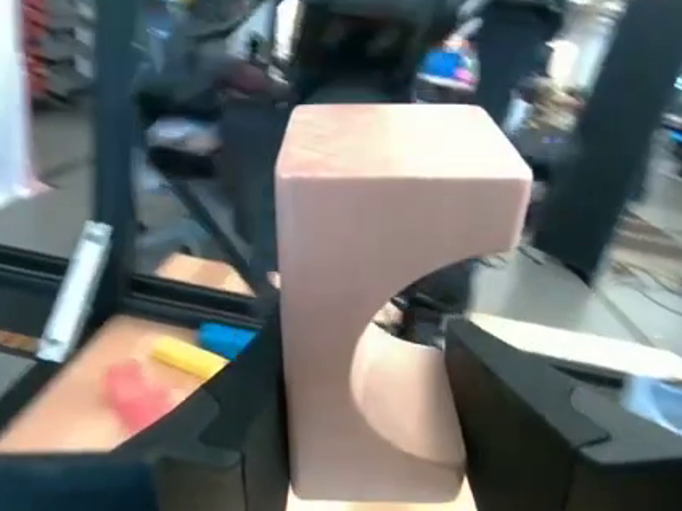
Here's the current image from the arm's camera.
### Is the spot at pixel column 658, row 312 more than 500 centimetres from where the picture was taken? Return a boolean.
false

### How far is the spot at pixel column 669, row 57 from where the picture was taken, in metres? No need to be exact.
2.86

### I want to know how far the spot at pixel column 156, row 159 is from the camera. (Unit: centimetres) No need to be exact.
25

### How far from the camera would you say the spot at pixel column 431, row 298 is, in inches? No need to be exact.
22

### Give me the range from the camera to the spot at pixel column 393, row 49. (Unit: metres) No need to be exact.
0.21

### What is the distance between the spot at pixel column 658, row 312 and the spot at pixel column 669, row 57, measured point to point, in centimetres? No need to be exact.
145

